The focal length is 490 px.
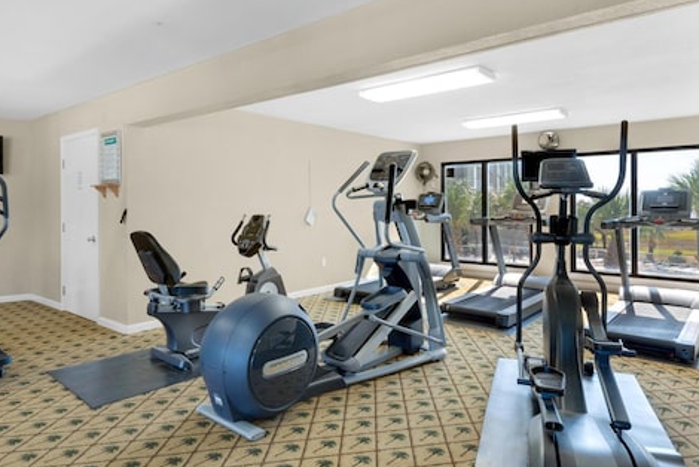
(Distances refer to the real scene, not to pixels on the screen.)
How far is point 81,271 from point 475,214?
6529mm

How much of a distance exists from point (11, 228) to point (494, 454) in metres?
7.01

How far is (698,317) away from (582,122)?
10.5 ft

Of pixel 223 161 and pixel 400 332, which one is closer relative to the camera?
pixel 400 332

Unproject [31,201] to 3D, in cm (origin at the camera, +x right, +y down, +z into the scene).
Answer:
(-457, -47, 685)

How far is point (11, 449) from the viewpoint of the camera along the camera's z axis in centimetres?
276

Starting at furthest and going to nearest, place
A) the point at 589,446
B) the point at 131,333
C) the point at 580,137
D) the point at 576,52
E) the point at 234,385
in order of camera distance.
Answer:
the point at 580,137 > the point at 131,333 > the point at 576,52 > the point at 234,385 > the point at 589,446

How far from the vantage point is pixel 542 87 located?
16.3 ft

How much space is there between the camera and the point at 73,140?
5.86 metres

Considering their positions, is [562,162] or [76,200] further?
[76,200]

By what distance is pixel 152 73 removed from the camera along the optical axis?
4452mm

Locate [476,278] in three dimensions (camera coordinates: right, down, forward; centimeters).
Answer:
(223, 78, 870)

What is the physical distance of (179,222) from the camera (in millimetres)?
5520

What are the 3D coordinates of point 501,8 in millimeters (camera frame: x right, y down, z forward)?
(764, -1132, 2394)

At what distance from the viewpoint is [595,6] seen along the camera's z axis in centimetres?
210

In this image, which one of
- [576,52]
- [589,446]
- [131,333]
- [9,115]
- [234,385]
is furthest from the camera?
[9,115]

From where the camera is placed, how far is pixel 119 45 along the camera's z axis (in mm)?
3648

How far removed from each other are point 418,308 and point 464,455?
5.94 feet

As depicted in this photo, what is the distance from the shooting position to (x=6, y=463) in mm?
2619

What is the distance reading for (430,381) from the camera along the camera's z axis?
3.86 m

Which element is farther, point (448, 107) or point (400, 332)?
point (448, 107)

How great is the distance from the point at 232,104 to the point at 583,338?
3.10m

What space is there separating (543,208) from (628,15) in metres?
5.40
